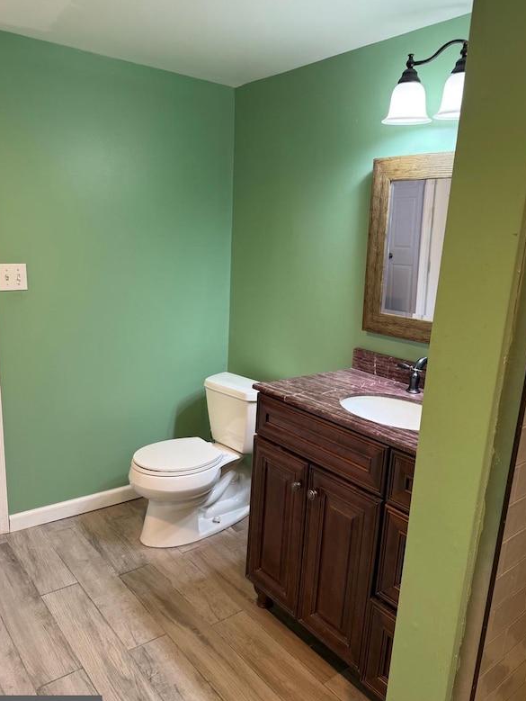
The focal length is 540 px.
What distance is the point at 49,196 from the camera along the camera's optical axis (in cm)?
238

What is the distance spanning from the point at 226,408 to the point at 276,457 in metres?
0.77

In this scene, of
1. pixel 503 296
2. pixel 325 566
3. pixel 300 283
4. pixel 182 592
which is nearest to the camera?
pixel 503 296

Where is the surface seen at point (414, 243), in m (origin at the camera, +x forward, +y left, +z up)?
(2.08, -0.59, 0.41)

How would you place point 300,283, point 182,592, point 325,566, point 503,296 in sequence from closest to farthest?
point 503,296 < point 325,566 < point 182,592 < point 300,283

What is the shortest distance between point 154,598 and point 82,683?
0.45 m

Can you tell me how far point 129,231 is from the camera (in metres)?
2.63

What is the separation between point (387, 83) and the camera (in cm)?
212

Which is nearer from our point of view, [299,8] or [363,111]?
[299,8]

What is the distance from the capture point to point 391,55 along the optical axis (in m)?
2.09

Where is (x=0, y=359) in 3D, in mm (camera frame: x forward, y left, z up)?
(2378, 1159, -40)

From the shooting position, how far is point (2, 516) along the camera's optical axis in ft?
8.22

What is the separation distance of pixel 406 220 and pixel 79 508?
6.83 ft

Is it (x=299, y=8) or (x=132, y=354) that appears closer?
(x=299, y=8)

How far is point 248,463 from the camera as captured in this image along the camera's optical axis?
296 cm

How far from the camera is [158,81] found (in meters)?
2.58

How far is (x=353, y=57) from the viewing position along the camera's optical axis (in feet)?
7.29

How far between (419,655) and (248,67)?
2.41 meters

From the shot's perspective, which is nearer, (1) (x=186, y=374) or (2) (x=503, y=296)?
(2) (x=503, y=296)

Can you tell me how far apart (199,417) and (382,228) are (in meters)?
1.53

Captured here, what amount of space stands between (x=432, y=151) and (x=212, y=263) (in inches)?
52.7

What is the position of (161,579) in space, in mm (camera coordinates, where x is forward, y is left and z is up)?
(2250, 426, -961)

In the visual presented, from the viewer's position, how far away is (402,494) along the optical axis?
1515mm
